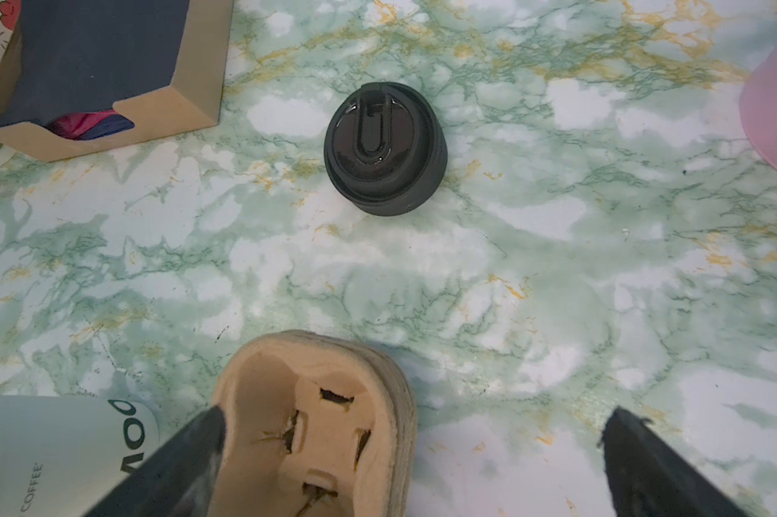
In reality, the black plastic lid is eighty-nine millimetres wide.
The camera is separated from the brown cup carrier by two hundred thirty-one millimetres.
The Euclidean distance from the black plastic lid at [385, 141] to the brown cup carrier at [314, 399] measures one hundred sixty millimetres.
